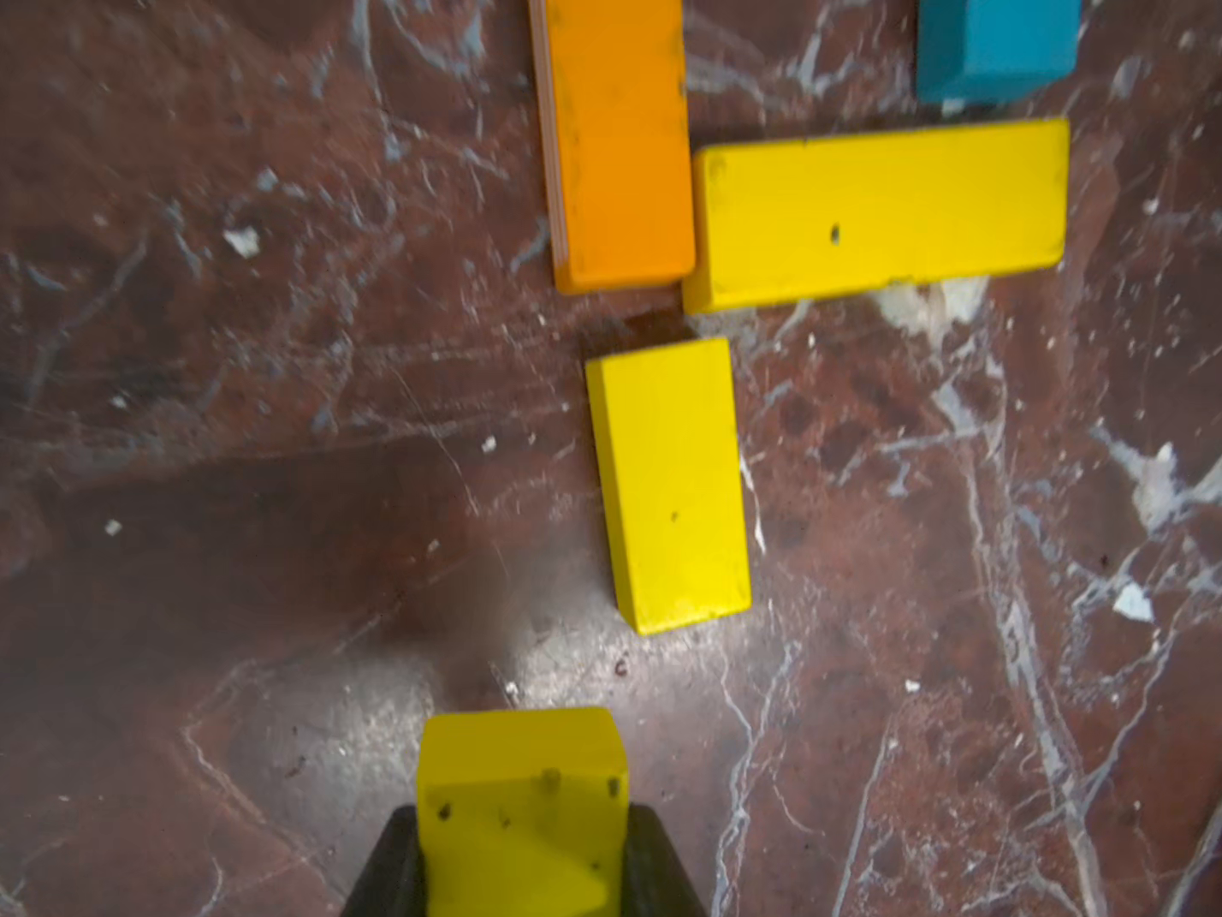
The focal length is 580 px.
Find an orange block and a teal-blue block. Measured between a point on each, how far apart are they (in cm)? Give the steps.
Orange block: at (608, 44), depth ≈ 11.3 cm
Teal-blue block: at (995, 48), depth ≈ 12.7 cm
Offset in the image plane ≈ 8.8 cm
Depth offset = 12.7 - 11.3 = 1.4 cm
Straight-line distance = sqrt(offset in the image plane^2 + depth offset^2) = sqrt(8.8^2 + 1.4^2) = 8.9 cm
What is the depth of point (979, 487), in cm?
16.1
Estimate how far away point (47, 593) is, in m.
0.126
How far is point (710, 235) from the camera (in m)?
0.122
